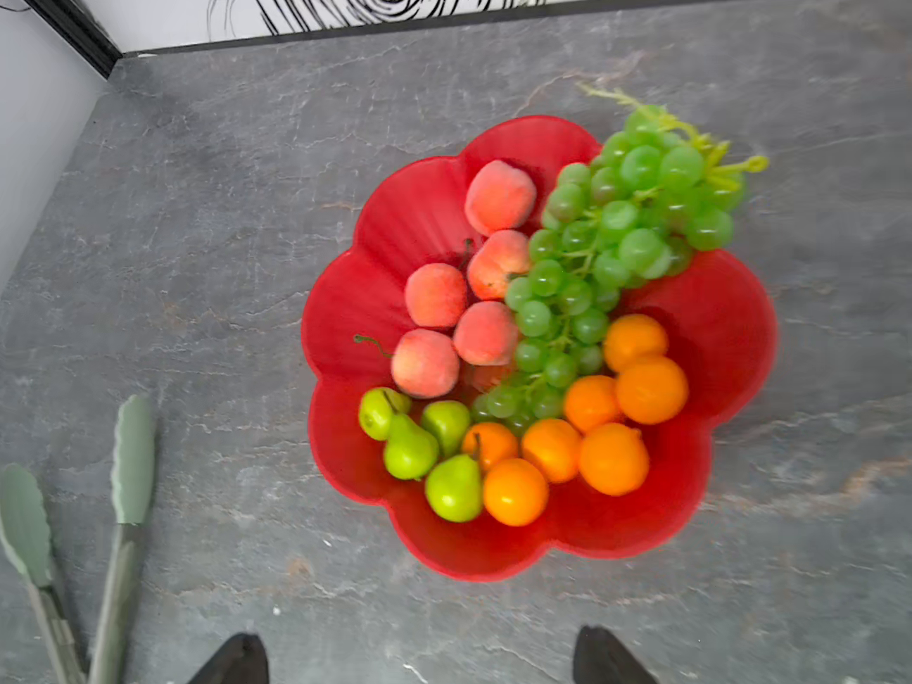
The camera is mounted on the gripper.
vertically in the picture, does the red scalloped fruit bowl at (712,305) go down or up to reach the green pear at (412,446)?
down
Is the green pear narrow enough to go between the gripper's fingers at their full opening of 4.5 cm? Reply YES or NO.
YES
From the camera's view, to reach the red scalloped fruit bowl at (712,305), which way must the green pear travel horizontally?
right
